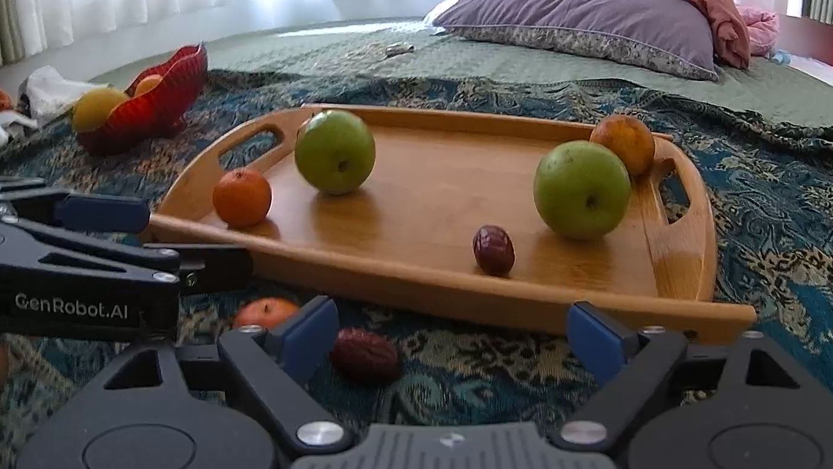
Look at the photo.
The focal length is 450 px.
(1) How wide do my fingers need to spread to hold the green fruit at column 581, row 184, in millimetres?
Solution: I'd put it at 54 mm.
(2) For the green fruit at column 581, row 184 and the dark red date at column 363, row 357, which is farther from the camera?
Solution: It would be the green fruit.
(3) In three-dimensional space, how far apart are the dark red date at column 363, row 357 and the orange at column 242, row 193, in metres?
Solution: ~0.144 m
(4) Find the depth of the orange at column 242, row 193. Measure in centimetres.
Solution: The depth is 25.9 cm.
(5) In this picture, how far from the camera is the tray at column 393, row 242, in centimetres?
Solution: That's 26.2 cm.
